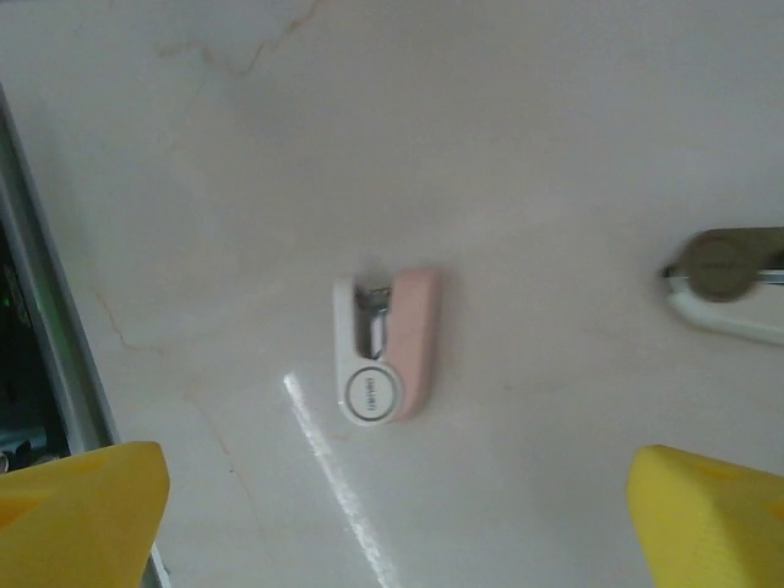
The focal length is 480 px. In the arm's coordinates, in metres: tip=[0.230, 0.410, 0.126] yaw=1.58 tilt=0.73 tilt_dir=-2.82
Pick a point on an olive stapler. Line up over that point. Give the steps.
Olive stapler: pixel (731, 289)
Spot straight below the gripper: (466, 433)
Offset right in the picture ≈ 0.093 m
Offset up in the picture ≈ 0.049 m
Picture right, in the arm's axes = (cos(yaw), sin(yaw)) = (cos(1.58), sin(1.58)) = (-0.009, 1.000)
Picture up, in the arm's axes = (-sin(yaw), cos(yaw)) = (-1.000, -0.009)
Move = offset right × picture right + offset up × picture up = 0.093 × (-0.009, 1.000) + 0.049 × (-1.000, -0.009) = (-0.050, 0.093) m
Target = tip + move = (0.230, 0.410) + (-0.050, 0.093) = (0.180, 0.503) m
Length of the move = √((-0.050)² + 0.093²) = 0.106 m
Lined up to begin with (within 0.02 m)? 0.106 ≥ 0.02, so no
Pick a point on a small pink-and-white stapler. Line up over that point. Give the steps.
Small pink-and-white stapler: pixel (387, 347)
Spot straight below the gripper: (466, 433)
Offset right in the picture ≈ -0.029 m
Offset up in the picture ≈ 0.034 m
Picture right, in the arm's axes = (cos(yaw), sin(yaw)) = (cos(1.58), sin(1.58)) = (-0.009, 1.000)
Picture up, in the arm's axes = (-sin(yaw), cos(yaw)) = (-1.000, -0.009)
Move = offset right × picture right + offset up × picture up = -0.029 × (-0.009, 1.000) + 0.034 × (-1.000, -0.009) = (-0.034, -0.029) m
Target = tip + move = (0.230, 0.410) + (-0.034, -0.029) = (0.196, 0.381) m
Length of the move = √((-0.034)² + (-0.029)²) = 0.045 m
Lined up to begin with (within 0.02 m)? 0.045 ≥ 0.02, so no
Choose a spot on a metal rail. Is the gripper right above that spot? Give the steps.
Metal rail: pixel (49, 355)
Spot straight below the gripper: (466, 433)
Offset right in the picture ≈ -0.235 m
Offset up in the picture ≈ 0.036 m
Picture right, in the arm's axes = (cos(yaw), sin(yaw)) = (cos(1.58), sin(1.58)) = (-0.009, 1.000)
Picture up, in the arm's axes = (-sin(yaw), cos(yaw)) = (-1.000, -0.009)
Move = offset right × picture right + offset up × picture up = -0.235 × (-0.009, 1.000) + 0.036 × (-1.000, -0.009) = (-0.034, -0.235) m
Target = tip + move = (0.230, 0.410) + (-0.034, -0.235) = (0.196, 0.175) m
Length of the move = √((-0.034)² + (-0.235)²) = 0.237 m
Lined up (within 0.02 m)? 0.237 ≥ 0.02, so no
